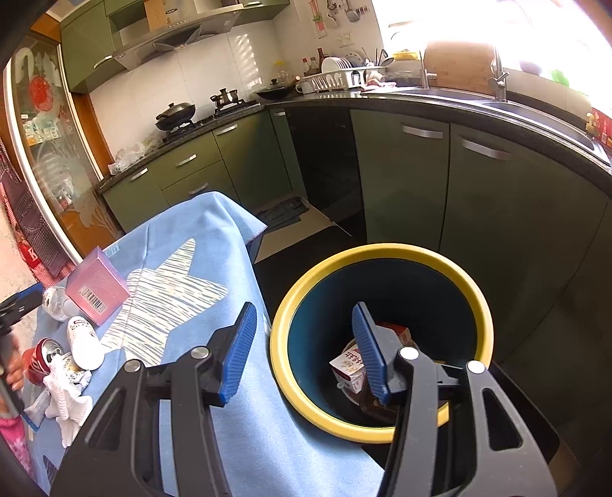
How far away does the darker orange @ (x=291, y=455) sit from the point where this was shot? Darker orange not visible.
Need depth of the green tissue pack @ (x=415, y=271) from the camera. Not in view.
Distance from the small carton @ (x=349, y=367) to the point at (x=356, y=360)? 1.4cm.
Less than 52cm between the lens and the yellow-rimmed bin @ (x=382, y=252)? Yes.
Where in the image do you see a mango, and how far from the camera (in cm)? No mango in view.
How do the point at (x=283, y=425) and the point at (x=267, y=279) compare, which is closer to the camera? The point at (x=283, y=425).
